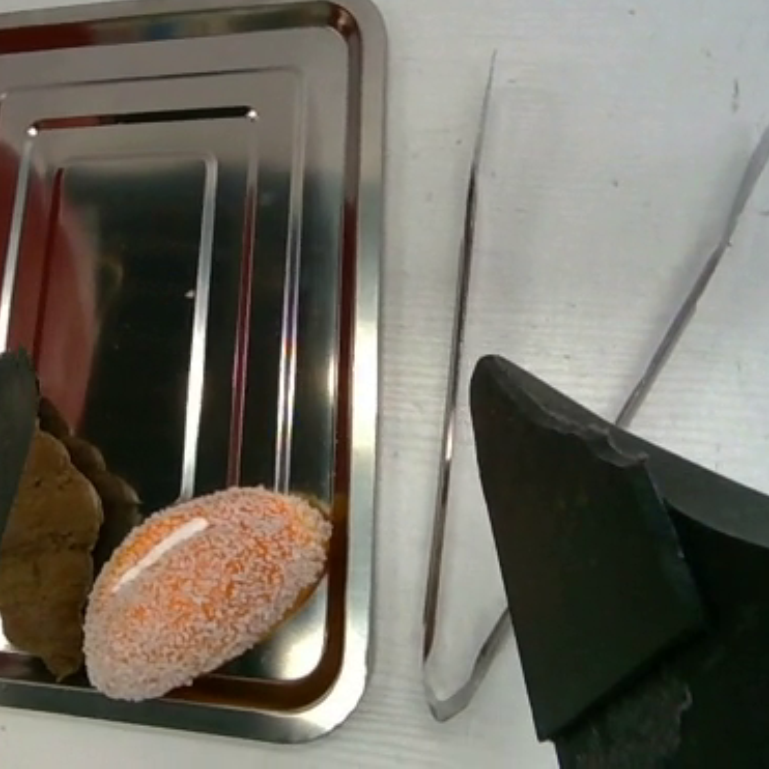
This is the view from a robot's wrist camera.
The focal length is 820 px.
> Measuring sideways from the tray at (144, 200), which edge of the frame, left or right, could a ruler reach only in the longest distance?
right
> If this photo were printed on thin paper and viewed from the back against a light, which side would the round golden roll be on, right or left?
right
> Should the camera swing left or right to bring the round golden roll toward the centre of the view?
left
